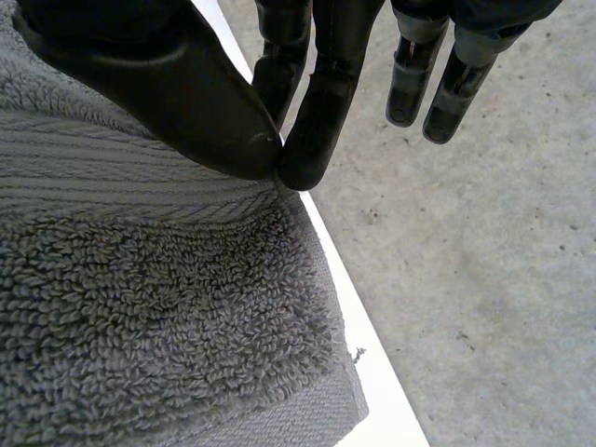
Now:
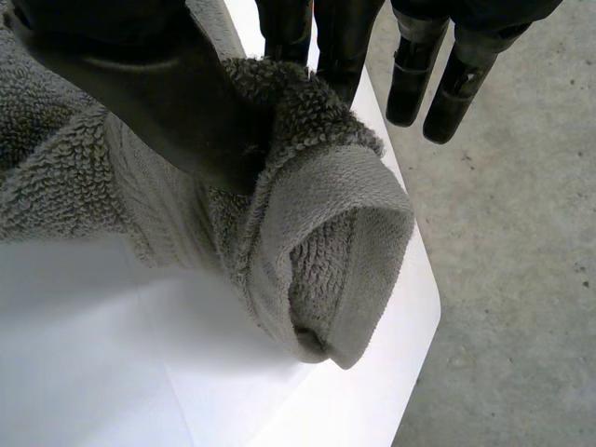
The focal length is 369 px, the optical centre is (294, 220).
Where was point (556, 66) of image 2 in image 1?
[539, 231]
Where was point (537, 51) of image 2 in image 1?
[514, 216]
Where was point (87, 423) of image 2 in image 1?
out of view
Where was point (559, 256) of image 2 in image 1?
out of view
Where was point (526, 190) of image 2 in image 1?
[545, 375]
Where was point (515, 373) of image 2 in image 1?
out of view
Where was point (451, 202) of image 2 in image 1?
[455, 392]
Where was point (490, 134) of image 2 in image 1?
[484, 307]
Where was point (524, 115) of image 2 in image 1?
[518, 284]
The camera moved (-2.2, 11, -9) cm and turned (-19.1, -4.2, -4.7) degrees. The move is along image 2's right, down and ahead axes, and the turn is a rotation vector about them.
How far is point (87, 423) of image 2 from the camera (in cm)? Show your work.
Match in image 1: out of view, so can't triangulate
Estimated depth ≈ 15.2 cm
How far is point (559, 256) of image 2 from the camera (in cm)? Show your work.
Match in image 1: out of view, so can't triangulate
Estimated depth ≈ 54.9 cm
